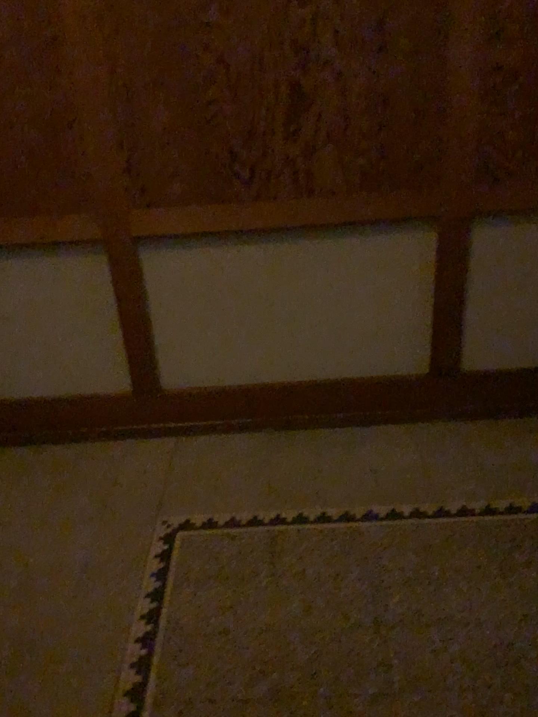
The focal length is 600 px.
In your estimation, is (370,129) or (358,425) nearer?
(370,129)

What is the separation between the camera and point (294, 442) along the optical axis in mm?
2510

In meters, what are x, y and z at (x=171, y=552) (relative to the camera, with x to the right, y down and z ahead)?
(-0.32, 0.67, 1.98)

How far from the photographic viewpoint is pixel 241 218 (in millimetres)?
2230

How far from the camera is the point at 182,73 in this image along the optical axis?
6.59 ft

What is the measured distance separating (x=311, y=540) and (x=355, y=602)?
29 cm

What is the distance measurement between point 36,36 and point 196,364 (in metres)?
1.30

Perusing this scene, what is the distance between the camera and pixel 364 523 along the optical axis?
2043 millimetres

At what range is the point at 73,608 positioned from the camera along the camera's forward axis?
1.79 m

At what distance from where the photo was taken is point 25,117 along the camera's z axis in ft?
6.78

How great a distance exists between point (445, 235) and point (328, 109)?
645mm

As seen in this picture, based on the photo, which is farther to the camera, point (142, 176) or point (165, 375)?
point (165, 375)

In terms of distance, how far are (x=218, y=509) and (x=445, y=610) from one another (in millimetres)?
839

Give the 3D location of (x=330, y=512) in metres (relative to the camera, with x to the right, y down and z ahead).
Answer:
(0.22, 0.57, 2.11)

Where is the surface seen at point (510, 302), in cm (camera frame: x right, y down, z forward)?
(97, -19, 239)

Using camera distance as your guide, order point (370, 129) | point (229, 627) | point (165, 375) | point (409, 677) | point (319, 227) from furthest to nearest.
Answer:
point (165, 375) > point (319, 227) > point (370, 129) > point (229, 627) > point (409, 677)

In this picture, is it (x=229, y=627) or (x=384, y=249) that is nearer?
(x=229, y=627)

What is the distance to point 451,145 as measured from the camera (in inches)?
83.3

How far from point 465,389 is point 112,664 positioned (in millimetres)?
1709

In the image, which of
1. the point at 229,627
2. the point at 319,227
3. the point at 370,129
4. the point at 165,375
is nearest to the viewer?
the point at 229,627

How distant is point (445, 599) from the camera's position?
1729 mm

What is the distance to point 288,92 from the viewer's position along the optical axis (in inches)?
80.2

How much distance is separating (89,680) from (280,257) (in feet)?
5.01
